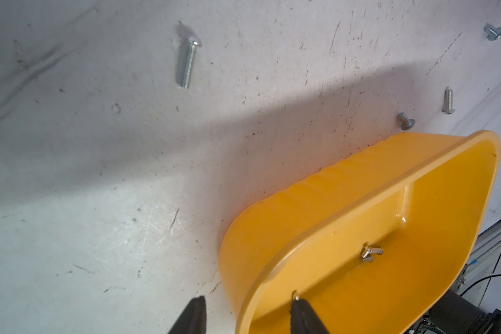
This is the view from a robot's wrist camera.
Q: tool tip to the small silvery screw at (448, 110), distance please
[centimetres] Number only.
A: 28.1
Q: Tell the distance of the fingers tips to the long bolt at (192, 42). [centimetres] Number only.
A: 12.0
